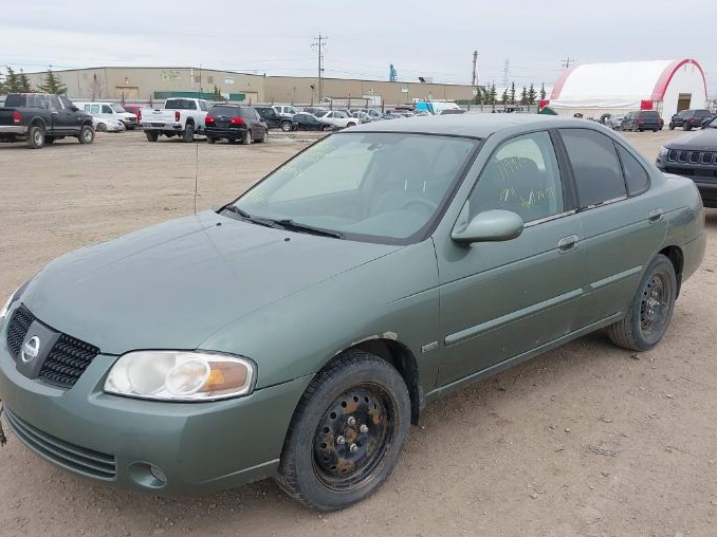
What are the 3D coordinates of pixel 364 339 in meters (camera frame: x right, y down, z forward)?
(0.02, 0.30, 2.90)

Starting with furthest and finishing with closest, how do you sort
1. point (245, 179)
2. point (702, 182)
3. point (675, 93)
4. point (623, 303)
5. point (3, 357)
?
point (675, 93) → point (245, 179) → point (702, 182) → point (623, 303) → point (3, 357)

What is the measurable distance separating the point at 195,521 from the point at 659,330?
3611mm

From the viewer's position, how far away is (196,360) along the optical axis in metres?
2.53

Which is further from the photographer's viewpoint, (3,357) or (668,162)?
(668,162)

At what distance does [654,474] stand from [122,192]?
36.9 ft

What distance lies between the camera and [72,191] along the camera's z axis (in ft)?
41.6

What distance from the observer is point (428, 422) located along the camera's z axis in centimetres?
388

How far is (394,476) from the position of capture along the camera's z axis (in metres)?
3.31

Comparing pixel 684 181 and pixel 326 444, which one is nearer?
pixel 326 444

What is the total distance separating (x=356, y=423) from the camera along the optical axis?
3.03 metres

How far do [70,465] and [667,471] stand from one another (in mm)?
2758

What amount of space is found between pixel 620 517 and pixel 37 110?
78.1 feet

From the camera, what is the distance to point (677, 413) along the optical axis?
3.99m

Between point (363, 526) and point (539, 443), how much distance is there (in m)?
1.21

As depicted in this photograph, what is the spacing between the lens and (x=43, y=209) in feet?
35.0

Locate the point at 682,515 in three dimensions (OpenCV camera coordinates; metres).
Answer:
(1.43, 1.09, 3.02)

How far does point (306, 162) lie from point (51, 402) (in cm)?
229

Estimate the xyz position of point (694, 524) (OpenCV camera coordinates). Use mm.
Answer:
(1445, 1105, 2955)

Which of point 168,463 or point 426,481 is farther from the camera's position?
point 426,481

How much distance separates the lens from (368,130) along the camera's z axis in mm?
4414

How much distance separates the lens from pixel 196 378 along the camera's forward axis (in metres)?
2.52

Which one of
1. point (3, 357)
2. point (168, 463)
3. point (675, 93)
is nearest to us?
point (168, 463)
